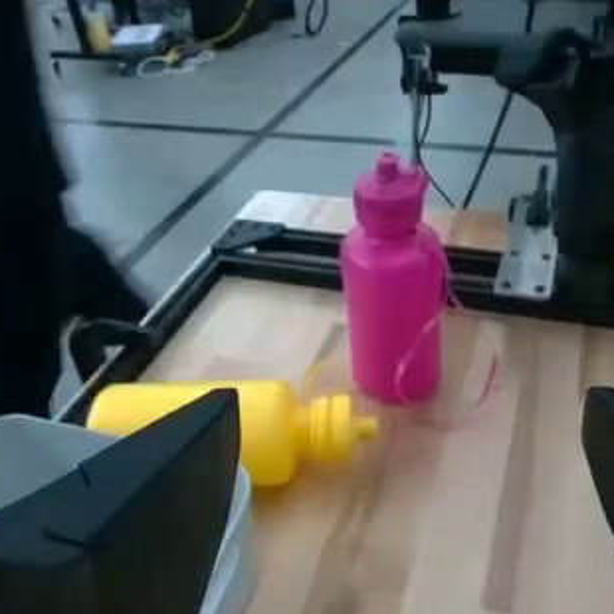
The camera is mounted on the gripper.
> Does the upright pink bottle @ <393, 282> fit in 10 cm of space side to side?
yep
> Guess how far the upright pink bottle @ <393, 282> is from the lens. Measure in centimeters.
approximately 43.6 cm
